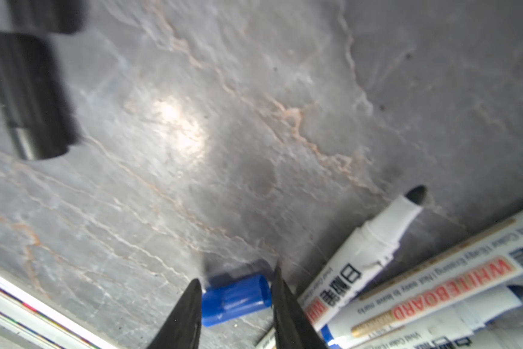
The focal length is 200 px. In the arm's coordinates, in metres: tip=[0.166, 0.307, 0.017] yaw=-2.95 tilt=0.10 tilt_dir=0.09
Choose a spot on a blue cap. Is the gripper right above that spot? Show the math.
Blue cap: at (233, 299)
Going straight down, the gripper lands at: (234, 290)
Gap right in the image ≈ -0.001 m
Gap up in the image ≈ -0.003 m
Image right, in the arm's axes = (cos(yaw), sin(yaw)) = (cos(-2.95), sin(-2.95)) = (-0.982, -0.190)
Image up, in the arm's axes = (-sin(yaw), cos(yaw)) = (0.190, -0.982)
Move = gap right · image right + gap up · image up = -0.001 · (-0.982, -0.190) + (-0.003) · (0.190, -0.982) = (0.000, 0.003) m
Goal = tip + move = (0.166, 0.307) + (0.000, 0.003) = (0.166, 0.310) m
Length of the move = √(0.000² + 0.003²) = 0.003 m
Lined up (within 0.02 m)? 0.003 < 0.02, so yes
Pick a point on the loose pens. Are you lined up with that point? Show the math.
Loose pens: at (413, 282)
Going straight down, the gripper lands at: (234, 290)
Gap right in the image ≈ 0.071 m
Gap up in the image ≈ 0.017 m
Image right, in the arm's axes = (cos(yaw), sin(yaw)) = (cos(-2.95), sin(-2.95)) = (-0.982, -0.190)
Image up, in the arm's axes = (-sin(yaw), cos(yaw)) = (0.190, -0.982)
Move = gap right · image right + gap up · image up = 0.071 · (-0.982, -0.190) + 0.017 · (0.190, -0.982) = (-0.066, -0.030) m
Goal = tip + move = (0.166, 0.307) + (-0.066, -0.030) = (0.100, 0.277) m
Length of the move = √((-0.066)² + (-0.030)²) = 0.072 m
Lined up (within 0.02 m)? 0.072 ≥ 0.02, so no
